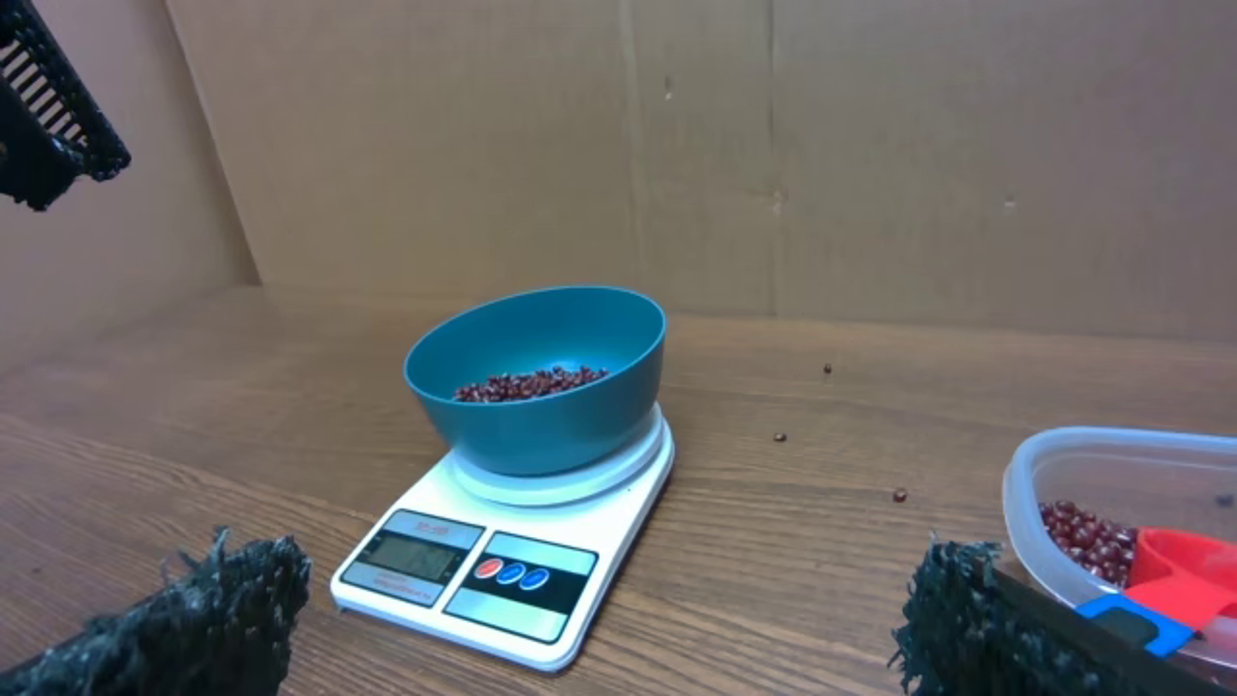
For the bowl, the width is 0.136 metres.
The photo places the tub at a depth of 0.287 metres.
The distance between the camera and the bowl comes out to 0.340 metres.
